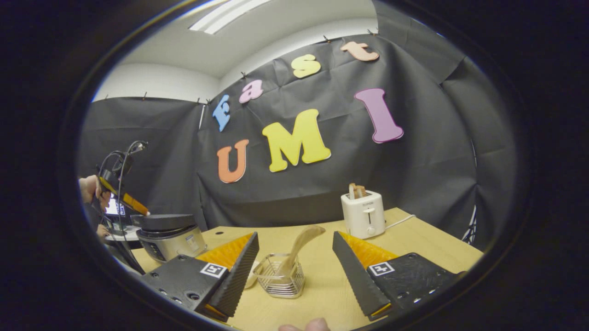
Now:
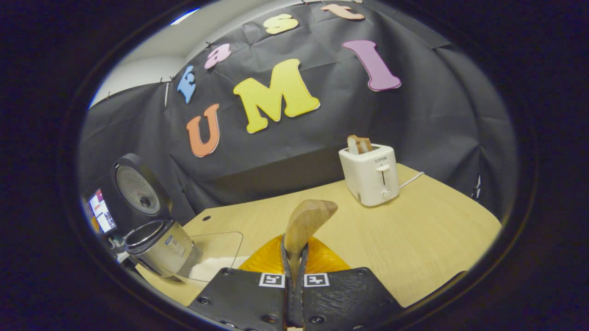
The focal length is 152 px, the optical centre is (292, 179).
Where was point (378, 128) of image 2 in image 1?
[379, 176]
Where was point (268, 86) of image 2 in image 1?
[290, 133]
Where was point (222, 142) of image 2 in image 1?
[247, 174]
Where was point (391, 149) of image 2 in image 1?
[379, 195]
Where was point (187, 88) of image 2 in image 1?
[222, 116]
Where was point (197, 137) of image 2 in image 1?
[226, 165]
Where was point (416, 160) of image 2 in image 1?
[412, 204]
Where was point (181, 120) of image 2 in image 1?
[212, 145]
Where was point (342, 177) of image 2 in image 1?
[342, 217]
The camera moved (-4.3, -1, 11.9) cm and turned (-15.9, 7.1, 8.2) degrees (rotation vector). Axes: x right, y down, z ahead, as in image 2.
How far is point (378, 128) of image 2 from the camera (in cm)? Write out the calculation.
Same point in image 1: (379, 176)
Lens distortion: too large to triangulate
Depth ≈ 49.9 cm
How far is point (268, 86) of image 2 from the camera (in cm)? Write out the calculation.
Same point in image 1: (290, 133)
Lens distortion: too large to triangulate
Depth ≈ 54.8 cm
